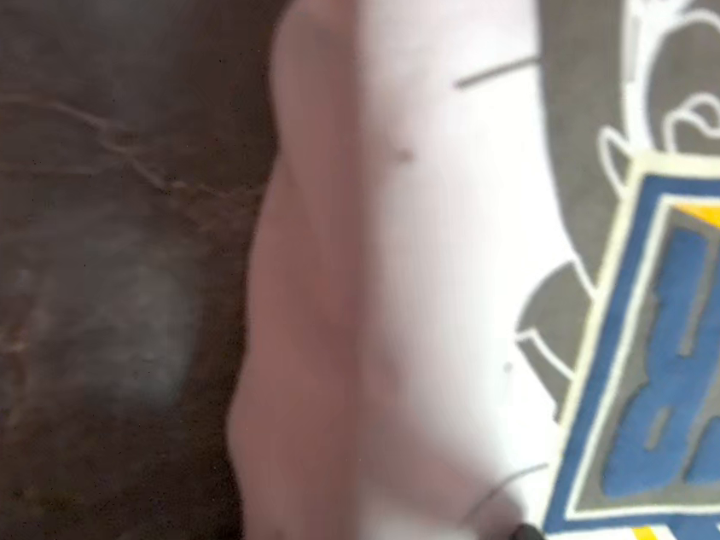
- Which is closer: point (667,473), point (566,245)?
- Point (566,245)
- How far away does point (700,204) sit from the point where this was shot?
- 91 mm
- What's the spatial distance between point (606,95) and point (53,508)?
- 93 mm
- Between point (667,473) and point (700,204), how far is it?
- 50 mm
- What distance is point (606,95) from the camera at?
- 77 mm
